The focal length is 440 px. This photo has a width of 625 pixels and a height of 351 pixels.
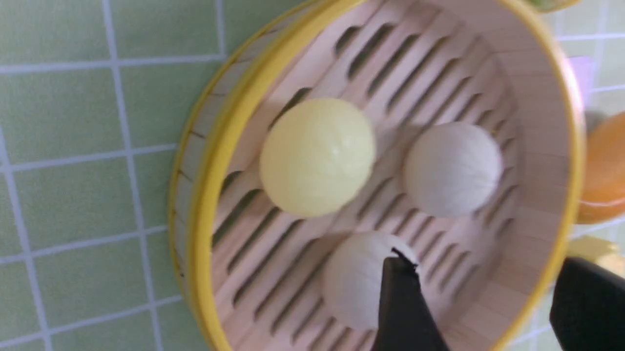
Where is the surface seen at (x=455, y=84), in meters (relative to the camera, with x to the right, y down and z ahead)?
(0.081, -0.056, 0.256)

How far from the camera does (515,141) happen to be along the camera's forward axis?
280mm

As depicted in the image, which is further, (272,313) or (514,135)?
(514,135)

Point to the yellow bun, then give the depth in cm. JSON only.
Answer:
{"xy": [317, 156], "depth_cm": 21.2}

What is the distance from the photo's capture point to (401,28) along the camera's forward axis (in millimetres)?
233

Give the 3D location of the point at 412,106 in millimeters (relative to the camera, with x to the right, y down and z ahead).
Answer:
(56, -43, 252)

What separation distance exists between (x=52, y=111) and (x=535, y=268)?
0.277m

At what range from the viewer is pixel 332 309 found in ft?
0.810

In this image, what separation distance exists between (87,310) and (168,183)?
7.4 cm

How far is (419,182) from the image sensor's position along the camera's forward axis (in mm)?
239

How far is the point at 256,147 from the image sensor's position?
210 mm

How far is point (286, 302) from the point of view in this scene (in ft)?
0.789

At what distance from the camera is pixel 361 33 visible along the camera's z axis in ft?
0.733

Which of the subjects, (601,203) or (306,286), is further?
(601,203)

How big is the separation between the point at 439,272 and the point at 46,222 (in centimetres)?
22.3

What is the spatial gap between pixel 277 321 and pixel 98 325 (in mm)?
90

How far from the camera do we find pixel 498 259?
0.293 m

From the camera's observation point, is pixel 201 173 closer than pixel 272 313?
Yes
